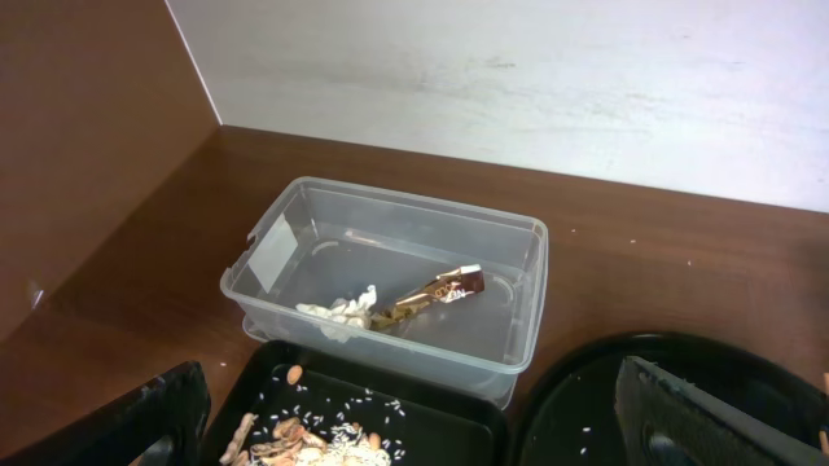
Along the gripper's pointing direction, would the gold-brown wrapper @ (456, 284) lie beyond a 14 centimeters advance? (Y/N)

Y

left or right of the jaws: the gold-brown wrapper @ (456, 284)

right

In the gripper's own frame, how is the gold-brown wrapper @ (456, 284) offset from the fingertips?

right: 4.9 centimeters, down: 20.1 centimeters and forward: 35.2 centimeters

